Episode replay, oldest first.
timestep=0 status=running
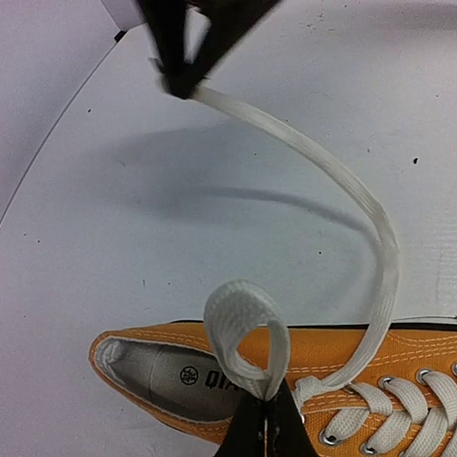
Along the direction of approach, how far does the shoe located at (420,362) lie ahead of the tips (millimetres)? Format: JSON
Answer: {"result_mm": 21}
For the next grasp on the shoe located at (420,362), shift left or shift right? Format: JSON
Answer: {"result": "right"}
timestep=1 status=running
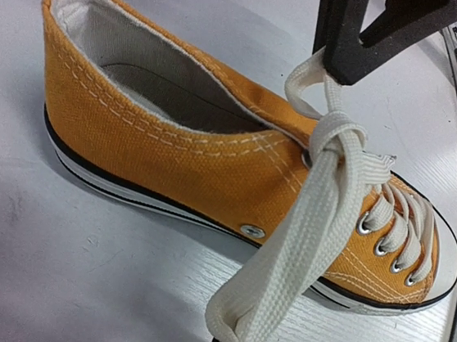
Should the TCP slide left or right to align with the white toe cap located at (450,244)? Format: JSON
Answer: {"result": "right"}
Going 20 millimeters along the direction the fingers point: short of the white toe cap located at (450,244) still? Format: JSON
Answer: {"result": true}
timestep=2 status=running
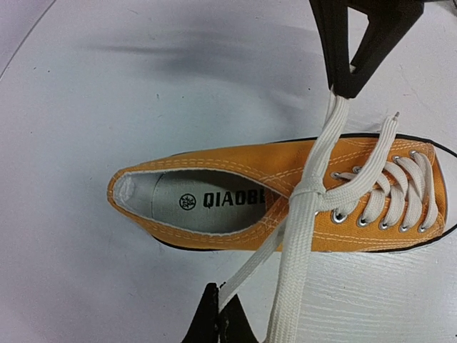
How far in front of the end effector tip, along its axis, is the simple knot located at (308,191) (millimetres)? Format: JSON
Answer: {"result_mm": 19}
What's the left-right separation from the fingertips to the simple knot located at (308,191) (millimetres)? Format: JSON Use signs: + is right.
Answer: {"right_mm": 35}
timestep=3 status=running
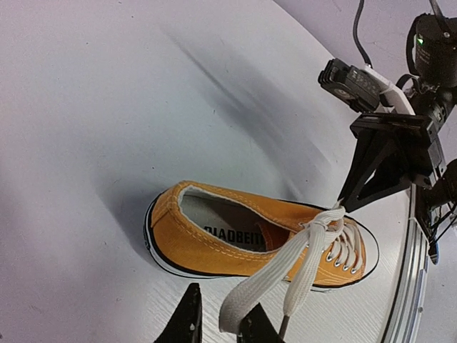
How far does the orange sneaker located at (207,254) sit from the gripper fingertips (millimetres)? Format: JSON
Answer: {"result_mm": 36}
